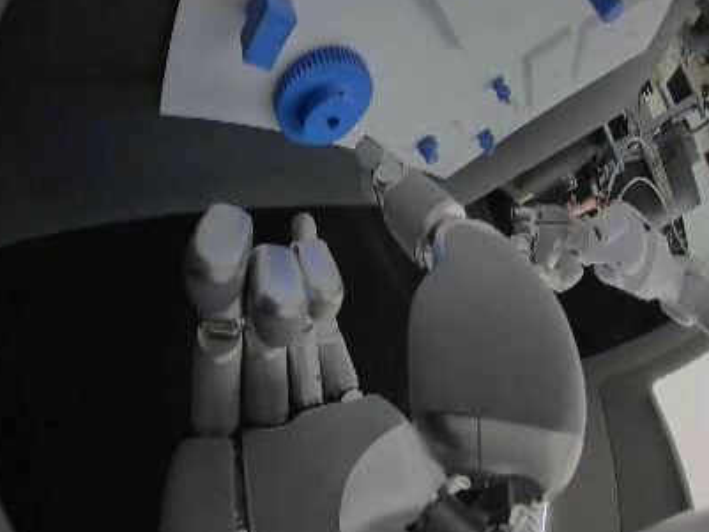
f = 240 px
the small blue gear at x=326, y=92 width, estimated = 5.6 centimeters
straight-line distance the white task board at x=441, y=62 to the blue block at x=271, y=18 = 12.7 centimeters
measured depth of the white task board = 14.1 centimeters
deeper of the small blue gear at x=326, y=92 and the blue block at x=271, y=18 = the small blue gear
